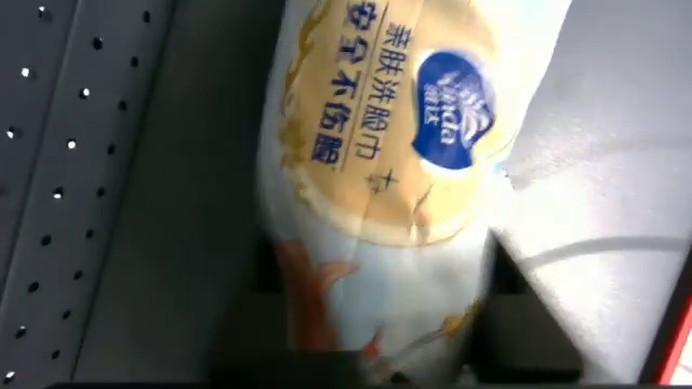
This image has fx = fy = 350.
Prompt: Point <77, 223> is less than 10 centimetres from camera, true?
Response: no

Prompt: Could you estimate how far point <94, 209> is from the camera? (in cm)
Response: 19 centimetres

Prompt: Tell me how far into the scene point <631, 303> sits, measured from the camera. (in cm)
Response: 16 centimetres

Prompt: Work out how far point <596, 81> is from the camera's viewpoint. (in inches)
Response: 6 inches

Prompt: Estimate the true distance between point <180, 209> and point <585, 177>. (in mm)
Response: 208 millimetres

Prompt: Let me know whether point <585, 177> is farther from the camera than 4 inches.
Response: yes

